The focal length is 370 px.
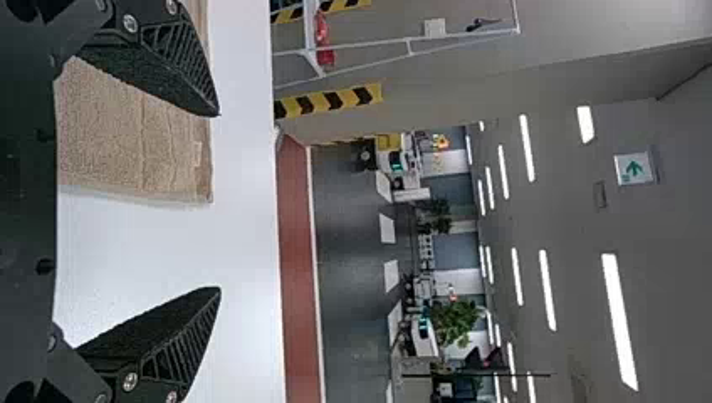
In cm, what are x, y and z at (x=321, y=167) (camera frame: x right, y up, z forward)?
(-40.2, 33.2, 368.3)

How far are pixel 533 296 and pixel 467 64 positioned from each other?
6131mm

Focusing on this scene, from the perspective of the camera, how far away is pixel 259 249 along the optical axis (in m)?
0.531

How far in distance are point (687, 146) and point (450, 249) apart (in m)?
7.811

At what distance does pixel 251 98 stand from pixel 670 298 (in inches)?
133.77

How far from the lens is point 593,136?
367.0 cm

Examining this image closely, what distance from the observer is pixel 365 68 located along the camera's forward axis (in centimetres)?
218.8

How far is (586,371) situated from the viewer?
452.2 cm

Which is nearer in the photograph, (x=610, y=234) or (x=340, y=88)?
(x=340, y=88)

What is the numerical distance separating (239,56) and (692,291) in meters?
3.207

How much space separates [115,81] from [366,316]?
4.922m

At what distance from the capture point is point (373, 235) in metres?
6.059

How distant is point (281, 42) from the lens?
2385 mm

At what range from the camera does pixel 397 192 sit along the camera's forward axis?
9.448 metres

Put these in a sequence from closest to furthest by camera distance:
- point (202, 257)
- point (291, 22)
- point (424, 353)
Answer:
point (202, 257) → point (291, 22) → point (424, 353)

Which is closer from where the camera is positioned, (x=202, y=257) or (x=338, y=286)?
(x=202, y=257)

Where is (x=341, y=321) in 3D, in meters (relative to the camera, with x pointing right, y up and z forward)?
(-0.203, -1.250, 3.744)

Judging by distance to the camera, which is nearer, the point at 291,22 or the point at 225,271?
the point at 225,271

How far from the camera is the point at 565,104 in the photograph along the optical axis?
2.602 meters

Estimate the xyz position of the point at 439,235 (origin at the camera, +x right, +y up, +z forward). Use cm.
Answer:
(213.6, -98.9, 1004.1)

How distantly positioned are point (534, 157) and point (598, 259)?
8.110 ft

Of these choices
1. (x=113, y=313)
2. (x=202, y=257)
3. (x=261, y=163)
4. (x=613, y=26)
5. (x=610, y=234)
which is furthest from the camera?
(x=610, y=234)

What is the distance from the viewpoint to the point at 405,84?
2.173 m
